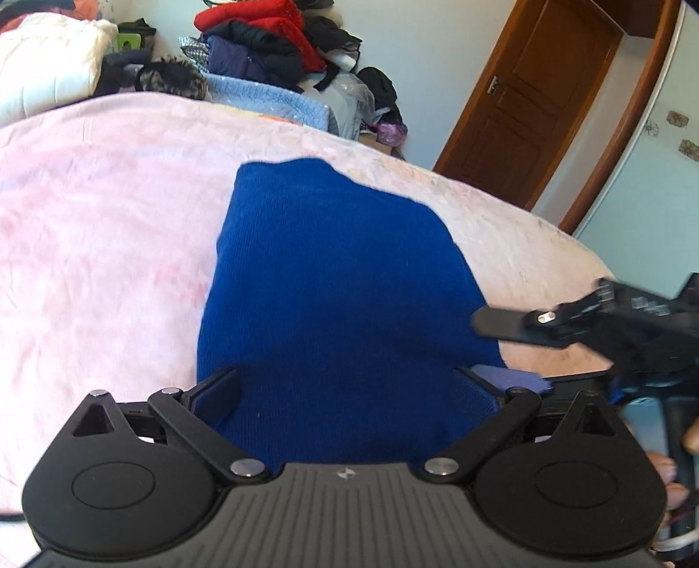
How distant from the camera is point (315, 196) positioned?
0.876 feet

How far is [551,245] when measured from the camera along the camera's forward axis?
553 millimetres

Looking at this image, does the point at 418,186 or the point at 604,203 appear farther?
the point at 604,203

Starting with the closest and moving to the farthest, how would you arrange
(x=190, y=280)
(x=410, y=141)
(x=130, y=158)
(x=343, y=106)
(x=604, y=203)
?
(x=190, y=280), (x=130, y=158), (x=604, y=203), (x=343, y=106), (x=410, y=141)

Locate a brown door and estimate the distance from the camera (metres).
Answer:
(531, 108), 1.862 metres

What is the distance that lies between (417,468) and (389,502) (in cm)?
1.2

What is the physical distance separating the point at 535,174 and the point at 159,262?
8.721 feet

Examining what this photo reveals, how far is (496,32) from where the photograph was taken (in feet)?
5.174

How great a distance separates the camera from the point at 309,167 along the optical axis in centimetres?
30.9

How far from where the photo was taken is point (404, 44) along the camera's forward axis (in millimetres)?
1691

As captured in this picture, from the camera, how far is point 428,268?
25.7cm

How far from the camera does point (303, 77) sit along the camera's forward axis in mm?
1435

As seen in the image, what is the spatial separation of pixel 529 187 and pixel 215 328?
2.678 m

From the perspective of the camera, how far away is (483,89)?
6.000ft

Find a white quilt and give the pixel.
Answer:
[45,81]

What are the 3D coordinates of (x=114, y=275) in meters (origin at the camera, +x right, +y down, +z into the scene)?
(-0.151, -0.007, 0.174)

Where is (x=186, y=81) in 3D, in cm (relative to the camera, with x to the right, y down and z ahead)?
(-28.6, -36.0, 45.4)

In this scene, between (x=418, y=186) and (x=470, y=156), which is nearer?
(x=418, y=186)

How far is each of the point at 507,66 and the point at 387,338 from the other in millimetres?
2374

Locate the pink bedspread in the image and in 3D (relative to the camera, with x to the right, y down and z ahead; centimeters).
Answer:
[98,209], at (-20.0, -6.1, 20.4)

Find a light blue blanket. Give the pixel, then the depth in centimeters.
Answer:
(270, 97), 68.2 centimeters

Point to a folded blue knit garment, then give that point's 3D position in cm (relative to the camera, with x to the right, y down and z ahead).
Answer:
[341, 271], at (-0.5, -0.8, 21.7)
